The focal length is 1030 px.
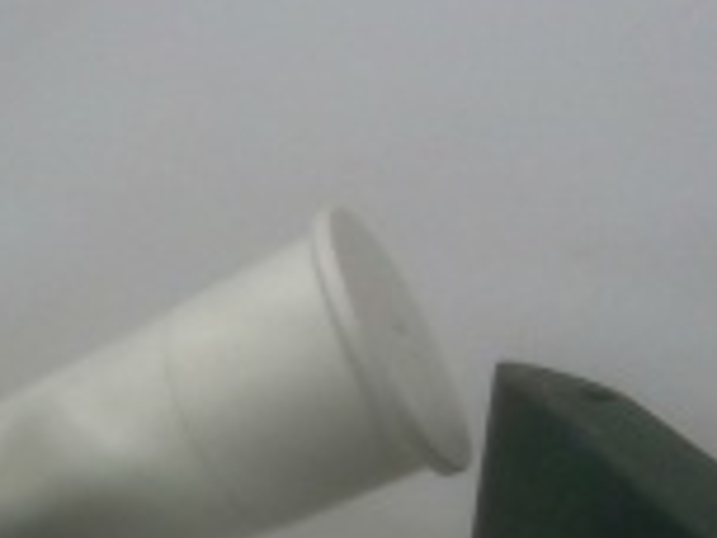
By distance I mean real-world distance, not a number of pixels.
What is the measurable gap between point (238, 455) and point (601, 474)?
0.033 metres

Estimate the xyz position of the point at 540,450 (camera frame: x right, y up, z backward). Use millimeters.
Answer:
(15, -16, -93)

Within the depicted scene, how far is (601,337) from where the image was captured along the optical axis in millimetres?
190

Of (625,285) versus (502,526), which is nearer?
(502,526)

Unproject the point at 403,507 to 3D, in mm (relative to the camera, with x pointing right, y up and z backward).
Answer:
(7, -41, -178)

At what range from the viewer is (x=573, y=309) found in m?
0.196

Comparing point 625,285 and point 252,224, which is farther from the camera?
point 252,224

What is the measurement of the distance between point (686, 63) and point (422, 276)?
6.8cm

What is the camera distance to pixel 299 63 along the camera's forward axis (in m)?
0.283

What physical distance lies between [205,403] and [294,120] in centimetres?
17.5

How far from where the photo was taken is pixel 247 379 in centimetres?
9.8

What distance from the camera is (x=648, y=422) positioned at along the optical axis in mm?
91

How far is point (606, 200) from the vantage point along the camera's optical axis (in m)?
0.211

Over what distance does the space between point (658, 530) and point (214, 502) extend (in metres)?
0.042

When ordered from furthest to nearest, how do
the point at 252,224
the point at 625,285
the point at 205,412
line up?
1. the point at 252,224
2. the point at 625,285
3. the point at 205,412

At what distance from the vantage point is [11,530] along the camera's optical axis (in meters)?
0.105

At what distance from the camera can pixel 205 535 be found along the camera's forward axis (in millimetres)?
103

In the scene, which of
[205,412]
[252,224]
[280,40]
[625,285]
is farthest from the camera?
[280,40]

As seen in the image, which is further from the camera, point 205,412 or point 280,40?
point 280,40

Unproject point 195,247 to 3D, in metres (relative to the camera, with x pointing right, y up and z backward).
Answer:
(-0.039, 0.005, -0.246)

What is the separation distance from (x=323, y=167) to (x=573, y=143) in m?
0.056

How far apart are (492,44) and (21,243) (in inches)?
5.13

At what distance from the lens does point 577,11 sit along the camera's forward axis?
0.254 m
